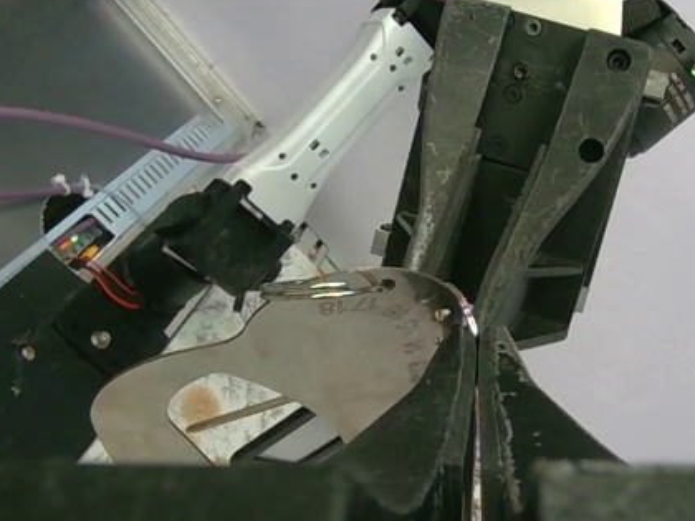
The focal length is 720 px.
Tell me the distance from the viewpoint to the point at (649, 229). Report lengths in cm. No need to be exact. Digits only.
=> 82
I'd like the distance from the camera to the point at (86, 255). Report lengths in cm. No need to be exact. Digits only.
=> 63
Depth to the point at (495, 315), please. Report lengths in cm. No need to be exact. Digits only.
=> 18
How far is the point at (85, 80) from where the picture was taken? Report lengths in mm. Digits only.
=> 725
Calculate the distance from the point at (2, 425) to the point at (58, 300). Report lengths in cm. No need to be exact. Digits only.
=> 11
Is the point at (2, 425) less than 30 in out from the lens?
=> yes
